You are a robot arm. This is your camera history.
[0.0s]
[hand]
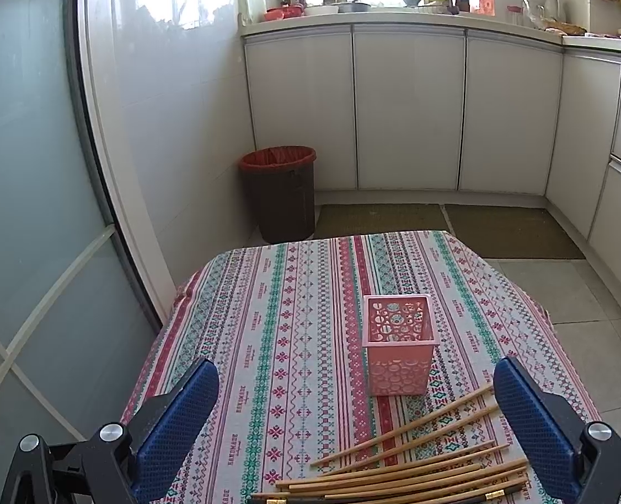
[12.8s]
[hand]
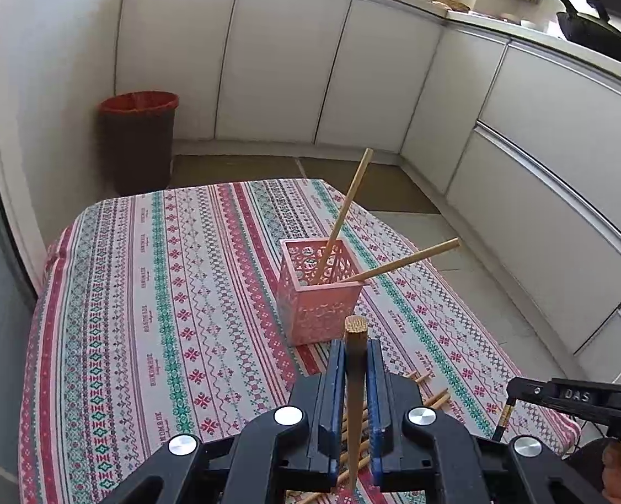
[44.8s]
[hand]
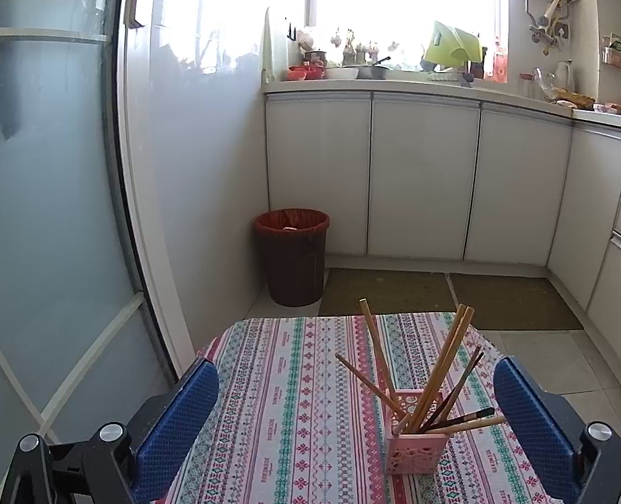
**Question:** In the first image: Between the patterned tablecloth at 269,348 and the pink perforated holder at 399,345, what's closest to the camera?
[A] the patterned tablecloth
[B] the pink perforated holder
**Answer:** B

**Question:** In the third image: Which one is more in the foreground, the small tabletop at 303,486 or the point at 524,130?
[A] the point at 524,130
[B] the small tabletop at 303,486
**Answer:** B

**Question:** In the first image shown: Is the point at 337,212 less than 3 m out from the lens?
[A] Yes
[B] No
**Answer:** A

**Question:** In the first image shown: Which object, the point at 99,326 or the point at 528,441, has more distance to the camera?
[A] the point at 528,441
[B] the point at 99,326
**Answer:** B

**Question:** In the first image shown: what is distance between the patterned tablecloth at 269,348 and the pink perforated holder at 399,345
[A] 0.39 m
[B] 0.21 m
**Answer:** B

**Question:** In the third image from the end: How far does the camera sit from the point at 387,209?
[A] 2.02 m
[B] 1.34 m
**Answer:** B

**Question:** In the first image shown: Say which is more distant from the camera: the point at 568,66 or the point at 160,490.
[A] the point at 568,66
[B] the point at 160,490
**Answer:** A

